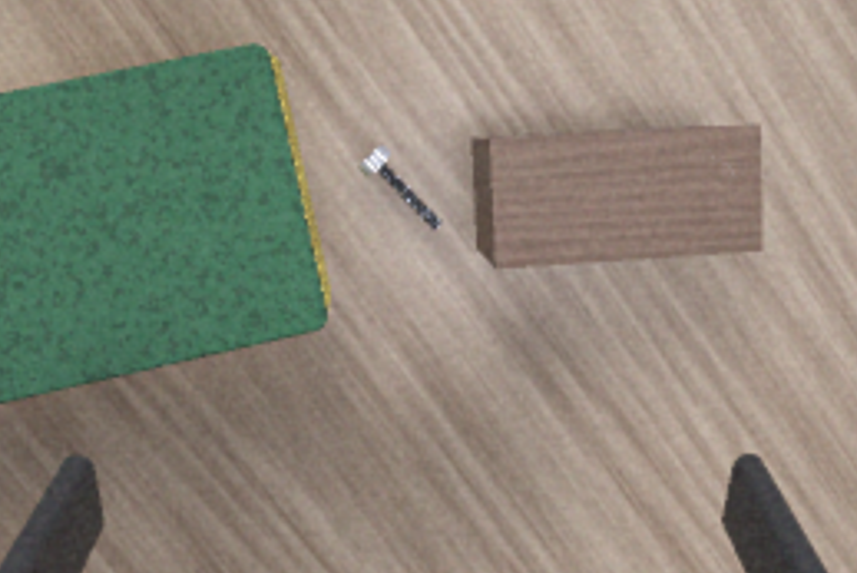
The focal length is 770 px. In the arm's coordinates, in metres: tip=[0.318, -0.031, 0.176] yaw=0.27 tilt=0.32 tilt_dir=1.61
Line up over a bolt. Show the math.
Bolt: pixel (398, 187)
Spot straight below the gripper: (393, 345)
Offset right in the image ≈ 0.001 m
Offset up in the image ≈ 0.046 m
Image right, in the arm's axes = (cos(yaw), sin(yaw)) = (cos(0.27), sin(0.27)) = (0.964, 0.267)
Image up, in the arm's axes = (-sin(yaw), cos(yaw)) = (-0.267, 0.964)
Move = offset right × image right + offset up × image up = 0.001 × (0.964, 0.267) + 0.046 × (-0.267, 0.964) = (-0.011, 0.045) m
Target = tip + move = (0.318, -0.031) + (-0.011, 0.045) = (0.307, 0.014) m
Length of the move = √((-0.011)² + 0.045²) = 0.046 m
Lined up before moving (within 0.02 m)? 0.046 ≥ 0.02, so no
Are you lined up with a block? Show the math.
Block: pixel (617, 193)
Spot straight below the gripper: (393, 345)
Offset right in the image ≈ 0.056 m
Offset up in the image ≈ 0.047 m
Image right, in the arm's axes = (cos(yaw), sin(yaw)) = (cos(0.27), sin(0.27)) = (0.964, 0.267)
Image up, in the arm's axes = (-sin(yaw), cos(yaw)) = (-0.267, 0.964)
Move = offset right × image right + offset up × image up = 0.056 × (0.964, 0.267) + 0.047 × (-0.267, 0.964) = (0.041, 0.060) m
Target = tip + move = (0.318, -0.031) + (0.041, 0.060) = (0.359, 0.029) m
Length of the move = √(0.041² + 0.060²) = 0.073 m
Lined up (within 0.02 m)? 0.073 ≥ 0.02, so no
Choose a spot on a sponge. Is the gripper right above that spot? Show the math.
Sponge: pixel (64, 233)
Spot straight below the gripper: (393, 345)
Offset right in the image ≈ -0.078 m
Offset up in the image ≈ 0.038 m
Image right, in the arm's axes = (cos(yaw), sin(yaw)) = (cos(0.27), sin(0.27)) = (0.964, 0.267)
Image up, in the arm's axes = (-sin(yaw), cos(yaw)) = (-0.267, 0.964)
Move = offset right × image right + offset up × image up = -0.078 × (0.964, 0.267) + 0.038 × (-0.267, 0.964) = (-0.085, 0.016) m
Target = tip + move = (0.318, -0.031) + (-0.085, 0.016) = (0.233, -0.015) m
Length of the move = √((-0.085)² + 0.016²) = 0.086 m
Lined up (within 0.02 m)? 0.086 ≥ 0.02, so no
